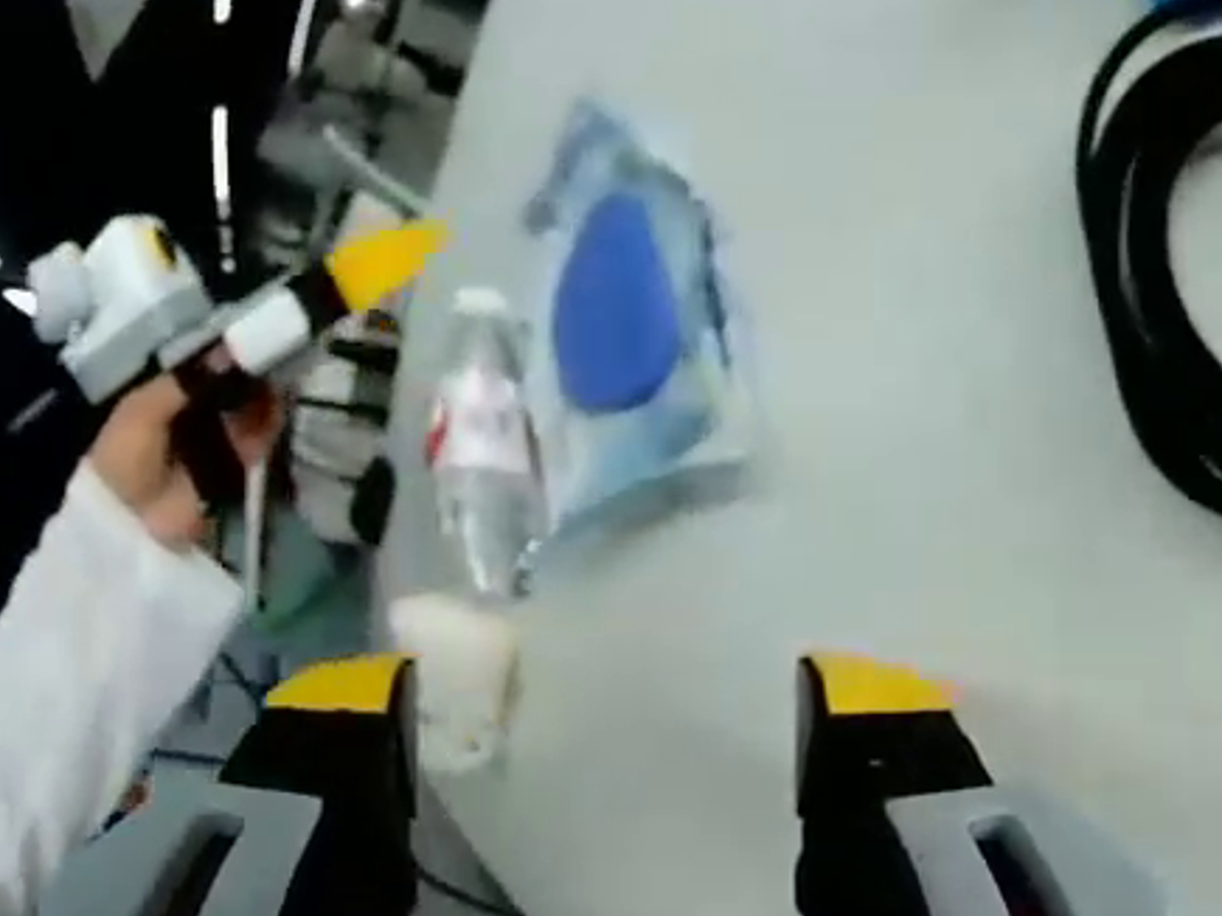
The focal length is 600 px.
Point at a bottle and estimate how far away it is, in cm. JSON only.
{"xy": [481, 436], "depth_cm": 28.3}
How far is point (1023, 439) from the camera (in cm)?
10.8
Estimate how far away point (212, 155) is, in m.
3.762
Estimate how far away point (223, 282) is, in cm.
417.8
